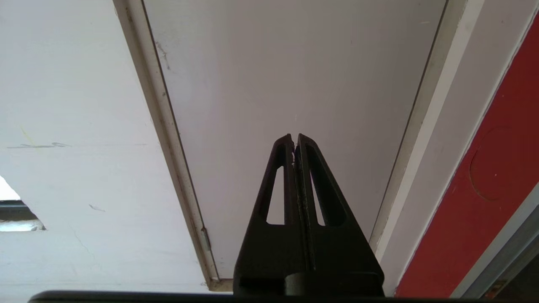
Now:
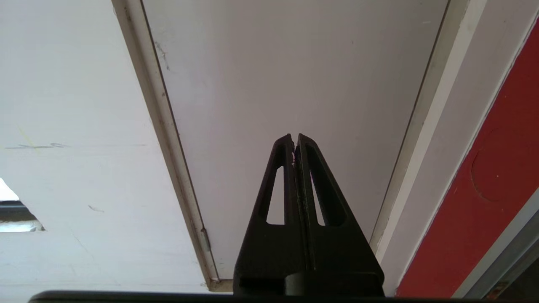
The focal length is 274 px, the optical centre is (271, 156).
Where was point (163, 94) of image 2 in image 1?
[164, 94]
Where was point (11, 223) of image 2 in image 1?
[12, 222]
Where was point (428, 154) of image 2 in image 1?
[427, 153]
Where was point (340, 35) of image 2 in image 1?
[339, 35]
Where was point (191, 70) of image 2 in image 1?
[191, 70]
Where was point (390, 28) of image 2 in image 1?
[389, 28]
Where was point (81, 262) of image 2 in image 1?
[82, 261]
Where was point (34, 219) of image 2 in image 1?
[35, 218]
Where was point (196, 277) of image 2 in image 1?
[196, 277]
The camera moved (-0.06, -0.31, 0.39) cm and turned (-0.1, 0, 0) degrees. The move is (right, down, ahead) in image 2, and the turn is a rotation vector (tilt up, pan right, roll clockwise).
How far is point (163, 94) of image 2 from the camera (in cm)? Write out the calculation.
Same point in image 1: (164, 94)
Lens distortion: small
Without the rotation = (164, 94) rotated by (0.1, 0, 0) degrees = (164, 93)
Disparity in x = 164 − 163 = 1 px, too small to triangulate
Depth by eye ≈ 56.2 cm
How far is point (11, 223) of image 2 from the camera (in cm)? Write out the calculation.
Same point in image 1: (12, 222)
Lens distortion: small
Without the rotation = (12, 222) rotated by (0.1, 0, 0) degrees = (12, 221)
Disparity in y = 221 − 223 = -2 px, too small to triangulate
Depth by eye ≈ 81.3 cm
